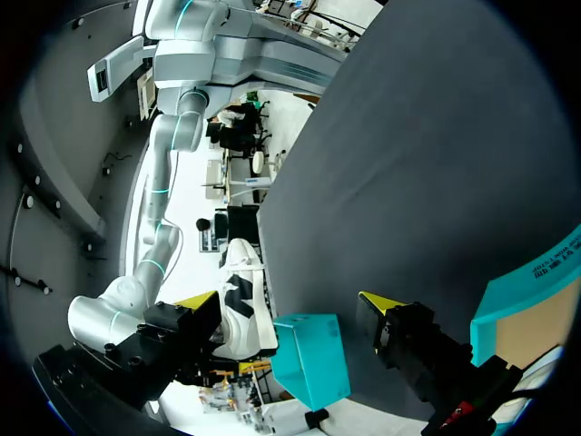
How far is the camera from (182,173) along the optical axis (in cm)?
359.0

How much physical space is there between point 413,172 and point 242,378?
311.3cm

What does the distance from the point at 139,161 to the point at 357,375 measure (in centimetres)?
436.2

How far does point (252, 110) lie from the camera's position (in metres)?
3.838

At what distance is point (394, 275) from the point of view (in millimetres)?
341

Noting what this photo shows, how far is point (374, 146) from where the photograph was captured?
0.381 metres

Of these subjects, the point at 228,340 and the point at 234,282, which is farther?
the point at 234,282

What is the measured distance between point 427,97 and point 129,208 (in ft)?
12.297

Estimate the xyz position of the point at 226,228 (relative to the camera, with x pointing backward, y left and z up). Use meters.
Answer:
(-2.082, 0.701, -0.063)

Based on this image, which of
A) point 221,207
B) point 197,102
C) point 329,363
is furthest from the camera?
point 221,207

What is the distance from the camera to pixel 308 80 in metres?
0.708

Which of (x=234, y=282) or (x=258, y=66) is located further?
(x=258, y=66)

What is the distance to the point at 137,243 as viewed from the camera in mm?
2618

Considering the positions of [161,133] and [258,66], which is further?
[258,66]

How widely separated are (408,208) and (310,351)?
1.410ft

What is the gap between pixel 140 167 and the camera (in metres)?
2.799

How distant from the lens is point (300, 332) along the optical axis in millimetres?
449

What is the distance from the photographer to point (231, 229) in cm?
206.9

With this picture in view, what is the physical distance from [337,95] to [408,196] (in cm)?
38.1

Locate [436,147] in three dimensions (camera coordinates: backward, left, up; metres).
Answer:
(-0.243, -0.258, 0.132)

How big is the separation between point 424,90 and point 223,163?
409.3cm

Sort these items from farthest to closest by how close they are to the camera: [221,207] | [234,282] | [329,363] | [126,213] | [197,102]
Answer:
[221,207], [126,213], [197,102], [329,363], [234,282]

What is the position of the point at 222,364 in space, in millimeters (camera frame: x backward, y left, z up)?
(-277, 126, -271)
